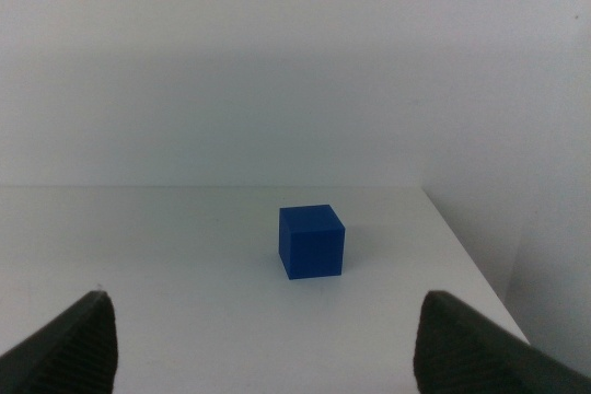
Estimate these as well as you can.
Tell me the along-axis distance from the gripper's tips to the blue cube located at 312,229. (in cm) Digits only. 30.3
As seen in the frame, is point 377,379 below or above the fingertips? below
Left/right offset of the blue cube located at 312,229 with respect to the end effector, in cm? right 5.8
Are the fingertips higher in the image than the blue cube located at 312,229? no
